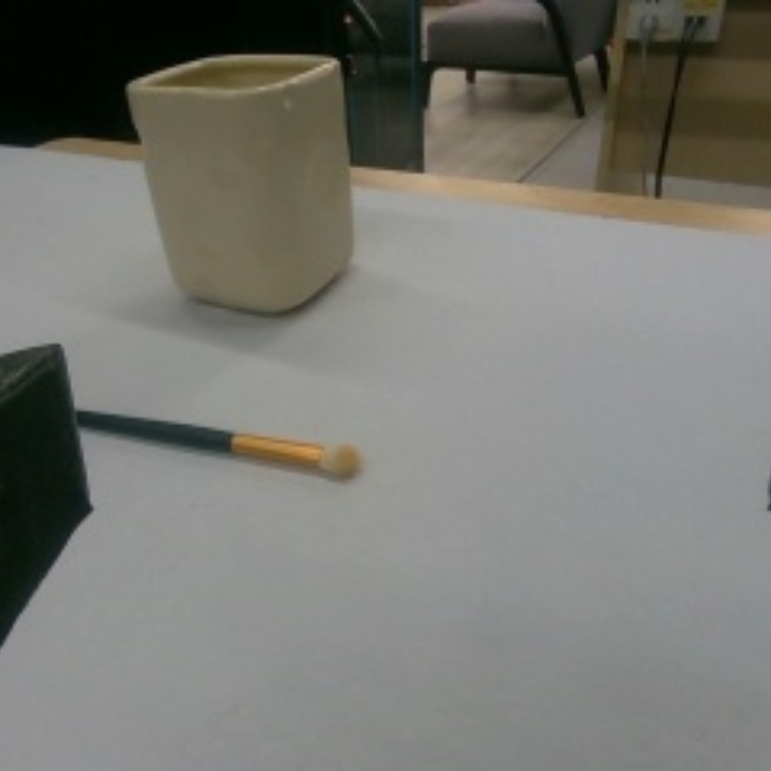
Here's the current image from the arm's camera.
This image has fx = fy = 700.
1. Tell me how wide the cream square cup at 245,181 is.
0.10 m
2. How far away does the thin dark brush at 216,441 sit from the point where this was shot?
0.27 m
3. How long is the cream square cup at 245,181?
0.14 m
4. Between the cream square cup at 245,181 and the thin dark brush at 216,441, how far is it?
0.12 m
